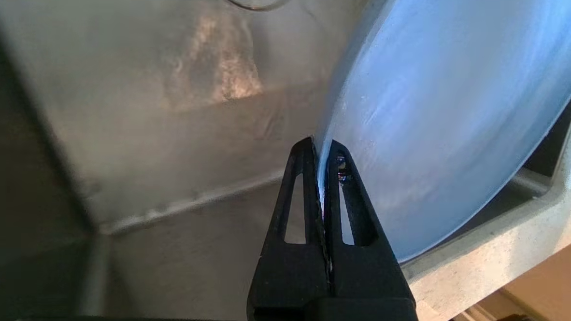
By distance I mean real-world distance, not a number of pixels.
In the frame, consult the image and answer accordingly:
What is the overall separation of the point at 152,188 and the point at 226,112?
125 mm

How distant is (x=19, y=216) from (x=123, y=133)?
134mm

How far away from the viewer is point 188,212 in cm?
37.8

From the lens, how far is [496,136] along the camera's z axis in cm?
22.5

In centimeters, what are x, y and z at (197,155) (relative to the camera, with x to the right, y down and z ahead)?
(-10.7, -0.6, 37.7)

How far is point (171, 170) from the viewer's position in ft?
1.206

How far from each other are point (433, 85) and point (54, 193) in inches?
12.79

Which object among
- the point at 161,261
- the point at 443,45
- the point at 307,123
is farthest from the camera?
the point at 307,123

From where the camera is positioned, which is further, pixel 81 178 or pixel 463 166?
pixel 81 178

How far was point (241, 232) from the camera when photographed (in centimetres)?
34.2

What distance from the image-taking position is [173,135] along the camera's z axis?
358 millimetres

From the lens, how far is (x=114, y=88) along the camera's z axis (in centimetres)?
31.5

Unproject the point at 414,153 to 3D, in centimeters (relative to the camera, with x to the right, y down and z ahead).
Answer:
(8.2, -0.5, 20.0)

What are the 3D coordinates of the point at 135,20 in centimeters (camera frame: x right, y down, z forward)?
(-14.4, -13.4, 29.7)

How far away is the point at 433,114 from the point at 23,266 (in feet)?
0.934

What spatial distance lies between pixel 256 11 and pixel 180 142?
0.171 m

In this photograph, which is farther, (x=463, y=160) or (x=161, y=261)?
(x=161, y=261)

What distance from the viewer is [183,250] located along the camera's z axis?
320mm

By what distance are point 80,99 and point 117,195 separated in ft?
0.362

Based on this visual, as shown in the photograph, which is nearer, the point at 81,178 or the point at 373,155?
the point at 373,155

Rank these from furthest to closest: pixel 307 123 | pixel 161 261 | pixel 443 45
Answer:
pixel 307 123 → pixel 161 261 → pixel 443 45

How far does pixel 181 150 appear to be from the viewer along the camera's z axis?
0.367 meters

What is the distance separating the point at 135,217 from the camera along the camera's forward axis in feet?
1.199
